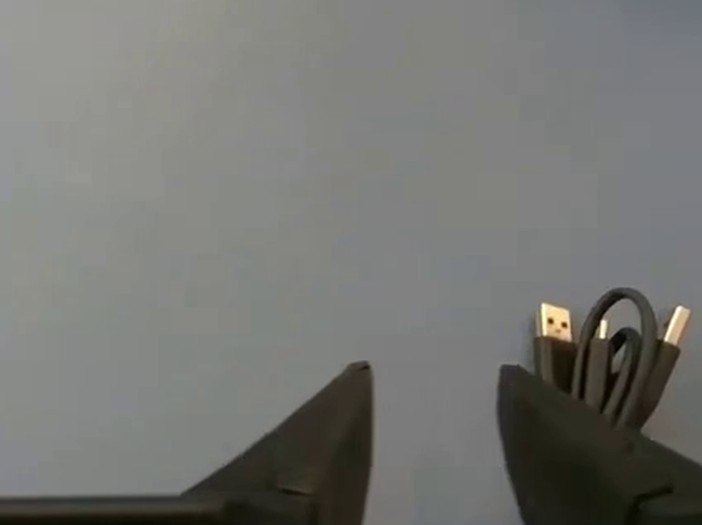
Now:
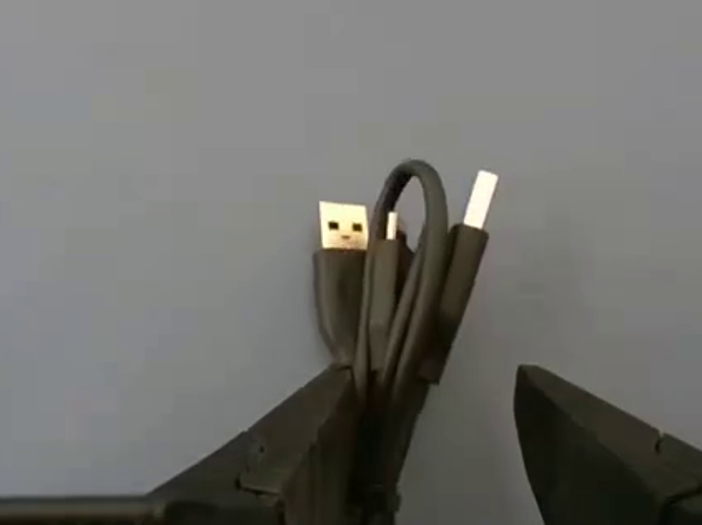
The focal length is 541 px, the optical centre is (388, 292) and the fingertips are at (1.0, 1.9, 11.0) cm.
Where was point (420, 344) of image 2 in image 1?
[630, 421]
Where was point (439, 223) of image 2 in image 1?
[651, 332]
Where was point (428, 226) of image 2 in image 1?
[643, 333]
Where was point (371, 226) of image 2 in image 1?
[583, 327]
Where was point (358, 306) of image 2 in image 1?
[570, 383]
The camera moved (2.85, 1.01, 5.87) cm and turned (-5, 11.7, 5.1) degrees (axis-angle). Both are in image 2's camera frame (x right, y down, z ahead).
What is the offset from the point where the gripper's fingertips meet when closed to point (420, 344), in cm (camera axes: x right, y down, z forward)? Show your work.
Same point in image 1: (630, 421)
Lens distortion: small
With the camera's turn undone = (630, 421) rotated by (5, -11.7, -5.1) degrees = (512, 350)
Disparity in x = 512 - 420 = 92 px
Pixels from centre = 512 - 388 = 124 px
Depth = (focal length * move right - pixels from centre * move ahead) / disparity = (541 * 2.85 - 124 * 5.87) / 92 = (1541.85 - 727.88) / 92 = 813.97 / 92 = 8.8 cm
Right of the camera = (x - centre x) * depth / focal length = (420 - 388) * 8.8 / 541 = 0.5 cm
Down from the camera = (y - centre y) * depth / focal length = (344 - 292) * 8.8 / 541 = 0.8 cm
Offset = (right, down, depth) - fingertips = (0.5, 0.8, 8.8) - (1.0, 1.9, 11.0) = (-0.5, -1.1, -2.2) cm
Would the fingertips close on that exact spot? maybe
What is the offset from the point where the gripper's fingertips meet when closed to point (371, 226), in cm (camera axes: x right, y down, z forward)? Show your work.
Same point in image 1: (583, 327)
Lens distortion: small
With the camera's turn undone = (583, 327) rotated by (5, -11.7, -5.1) degrees = (465, 267)
Disparity in x = 465 - 371 = 94 px
Pixels from centre = 465 - 388 = 77 px
Depth = (focal length * move right - pixels from centre * move ahead) / disparity = (541 * 2.85 - 77 * 5.87) / 94 = (1541.85 - 451.99) / 94 = 1089.86 / 94 = 11.6 cm
Right of the camera = (x - centre x) * depth / focal length = (371 - 388) * 11.6 / 541 = -0.4 cm
Down from the camera = (y - centre y) * depth / focal length = (226 - 292) * 11.6 / 541 = -1.4 cm
Offset = (right, down, depth) - fingertips = (-0.4, -1.4, 11.6) - (1.0, 1.9, 11.0) = (-1.4, -3.3, 0.6) cm
Would the fingertips close on that exact spot? no
